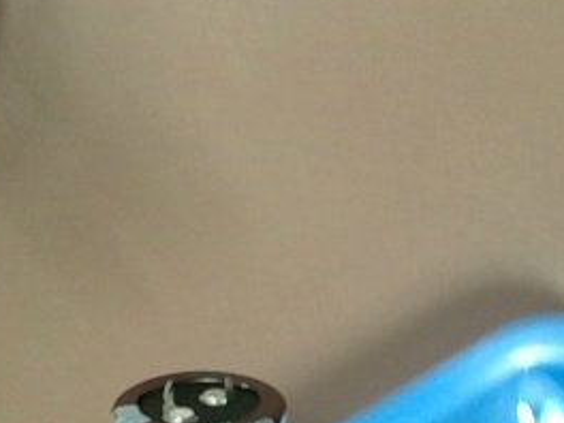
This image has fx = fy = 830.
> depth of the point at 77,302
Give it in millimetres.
About 301mm.
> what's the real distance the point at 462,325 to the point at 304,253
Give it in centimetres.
About 6.1cm.
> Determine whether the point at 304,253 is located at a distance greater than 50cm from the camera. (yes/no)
No.
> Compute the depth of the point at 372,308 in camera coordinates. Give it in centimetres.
About 29.7cm.
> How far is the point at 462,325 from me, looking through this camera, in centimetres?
About 29.6cm.
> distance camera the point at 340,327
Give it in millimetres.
About 298mm.
